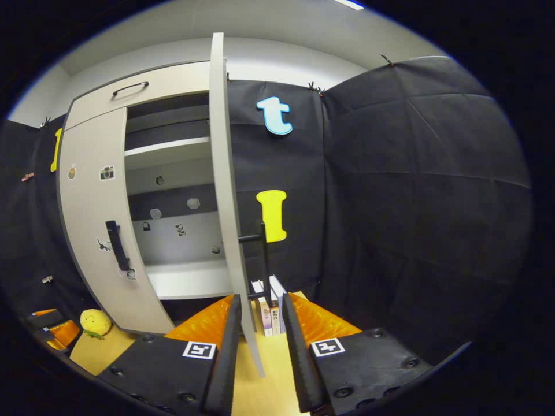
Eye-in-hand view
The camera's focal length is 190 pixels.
> Range to the surface at (152, 322) in mm? No need to be exact.
366
> Find the distance between the surface at (330, 142) and the camera. Answer in mm. No need to be exact.
965
> Check whether the distance from the camera to the surface at (325, 84) exceeds 390 millimeters.
yes
> how much behind the surface at (174, 149) is the surface at (317, 223)
Answer in mm. No need to be exact.
606
> Camera-to-surface at (262, 191) range in mm? No need to be exact.
883
> Distance of the surface at (267, 149) from the lens in mm? No need to be exact.
865
> Give an estimate of the distance between the surface at (330, 142) and the surface at (317, 223). Answer in mm. No need to be exact.
532
